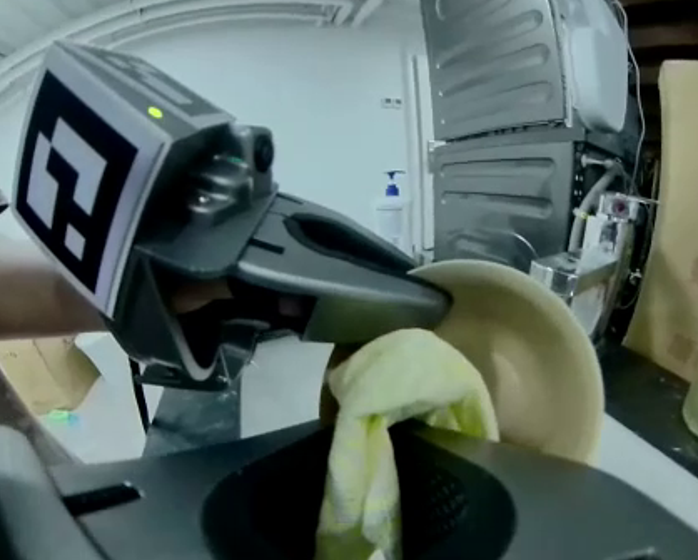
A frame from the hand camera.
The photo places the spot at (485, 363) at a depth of 12 cm.
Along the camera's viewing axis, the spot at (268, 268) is 8 cm out.
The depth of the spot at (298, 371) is 27 cm.
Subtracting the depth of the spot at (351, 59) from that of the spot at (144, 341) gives -173 cm.
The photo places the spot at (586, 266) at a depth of 15 cm.
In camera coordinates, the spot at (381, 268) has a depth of 11 cm.
